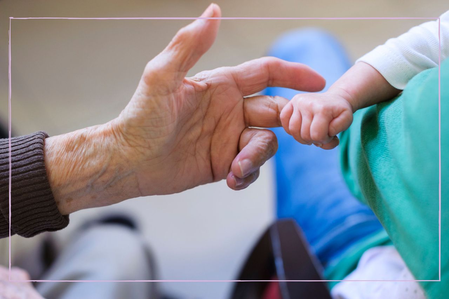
the surface at (315, 223) camera range (m): 0.597
the blue denim trousers at (315, 164) vs the surface at (86, 3) nearer camera: surface at (86, 3)
front-most of the surface at (120, 161), the surface at (296, 175): surface at (120, 161)
range the blue denim trousers at (315, 164) to the surface at (120, 161) (m): 0.280
distance the surface at (86, 3) to the surface at (315, 223) (m): 0.356
